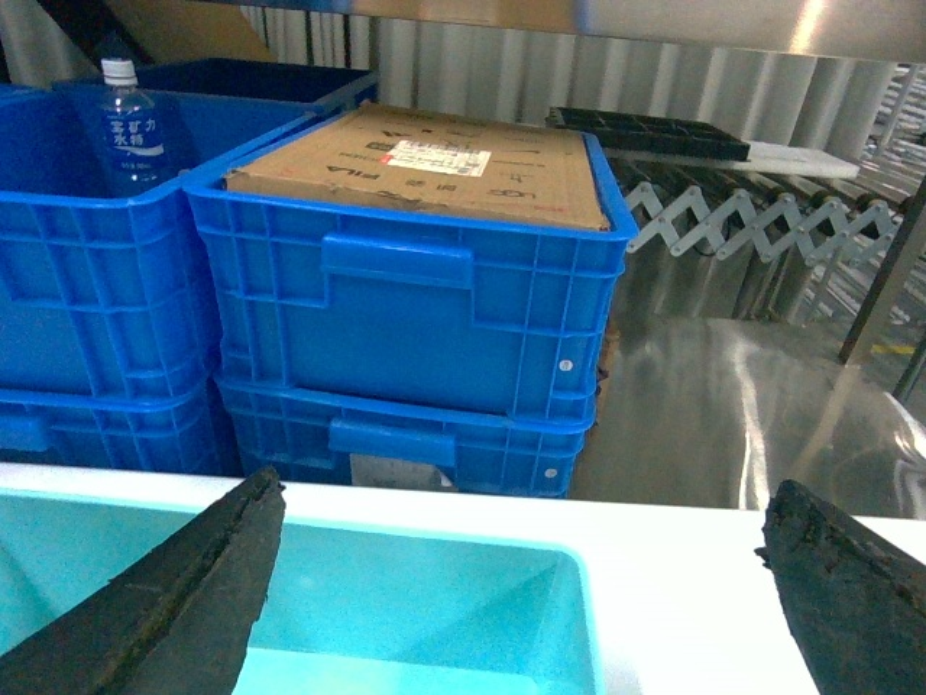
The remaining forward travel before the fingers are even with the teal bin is 12 cm.
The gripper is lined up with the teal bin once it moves 6 cm to the left and 20 cm down.
